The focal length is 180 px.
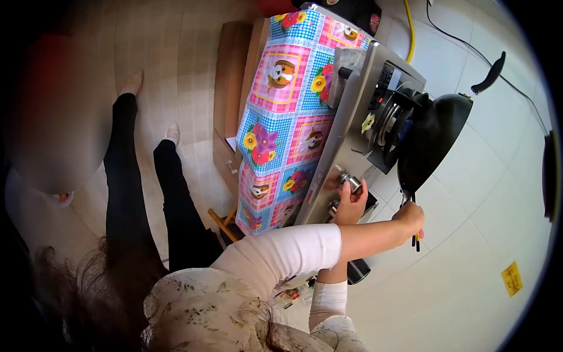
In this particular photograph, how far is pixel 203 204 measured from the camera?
1.248 metres

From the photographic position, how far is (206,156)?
100.4 centimetres

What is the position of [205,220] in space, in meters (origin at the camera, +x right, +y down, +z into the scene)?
(-0.608, 0.361, 1.356)

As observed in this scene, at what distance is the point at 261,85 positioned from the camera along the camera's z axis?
33.8 cm

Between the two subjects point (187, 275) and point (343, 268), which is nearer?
point (187, 275)

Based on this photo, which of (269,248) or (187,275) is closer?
(187,275)

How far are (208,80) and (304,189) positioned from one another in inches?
26.12

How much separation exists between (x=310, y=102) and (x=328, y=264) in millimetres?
310

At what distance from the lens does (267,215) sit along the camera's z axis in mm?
580

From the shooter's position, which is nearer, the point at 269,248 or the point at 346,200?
the point at 269,248

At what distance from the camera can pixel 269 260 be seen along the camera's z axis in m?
0.198

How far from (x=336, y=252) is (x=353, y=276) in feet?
2.713

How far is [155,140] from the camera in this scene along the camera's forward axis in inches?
29.20

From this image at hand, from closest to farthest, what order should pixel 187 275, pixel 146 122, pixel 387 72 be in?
pixel 187 275, pixel 387 72, pixel 146 122

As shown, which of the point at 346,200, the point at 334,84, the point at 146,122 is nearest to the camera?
the point at 334,84

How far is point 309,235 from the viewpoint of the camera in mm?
215

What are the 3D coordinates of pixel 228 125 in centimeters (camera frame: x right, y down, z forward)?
(-22.1, -21.8, 73.2)

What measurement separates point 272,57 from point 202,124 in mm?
699

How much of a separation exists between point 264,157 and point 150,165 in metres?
0.773

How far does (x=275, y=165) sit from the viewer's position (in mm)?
437

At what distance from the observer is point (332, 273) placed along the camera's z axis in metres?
0.350

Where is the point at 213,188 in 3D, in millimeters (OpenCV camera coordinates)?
(-470, 82, 1205)

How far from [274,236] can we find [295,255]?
1.41 inches
